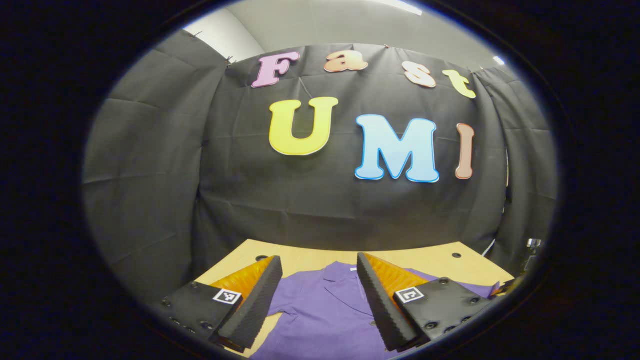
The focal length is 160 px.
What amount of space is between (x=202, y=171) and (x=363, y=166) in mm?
510

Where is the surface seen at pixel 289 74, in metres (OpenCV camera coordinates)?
(-0.093, -0.380, 0.380)

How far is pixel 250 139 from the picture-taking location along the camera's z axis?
1.307 feet

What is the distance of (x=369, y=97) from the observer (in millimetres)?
326

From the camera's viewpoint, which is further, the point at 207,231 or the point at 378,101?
the point at 207,231

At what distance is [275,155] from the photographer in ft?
1.256

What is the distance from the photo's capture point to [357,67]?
0.331m

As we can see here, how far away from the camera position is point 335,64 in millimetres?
348

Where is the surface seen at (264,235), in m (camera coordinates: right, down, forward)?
(-0.152, 0.163, 0.402)

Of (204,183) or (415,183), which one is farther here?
(204,183)

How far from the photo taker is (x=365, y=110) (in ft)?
1.084

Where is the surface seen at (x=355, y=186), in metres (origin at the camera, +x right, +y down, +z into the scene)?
(0.077, 0.008, 0.341)

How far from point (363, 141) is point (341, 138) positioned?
5.0cm

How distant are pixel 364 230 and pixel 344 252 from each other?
0.267ft

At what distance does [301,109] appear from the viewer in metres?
0.369

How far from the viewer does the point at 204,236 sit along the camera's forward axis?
457 mm

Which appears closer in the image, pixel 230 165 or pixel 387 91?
pixel 387 91

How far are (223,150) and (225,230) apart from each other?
29.0 cm

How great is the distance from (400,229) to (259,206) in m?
0.359

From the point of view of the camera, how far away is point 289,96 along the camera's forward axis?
0.377 metres

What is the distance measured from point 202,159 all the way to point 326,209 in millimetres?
459
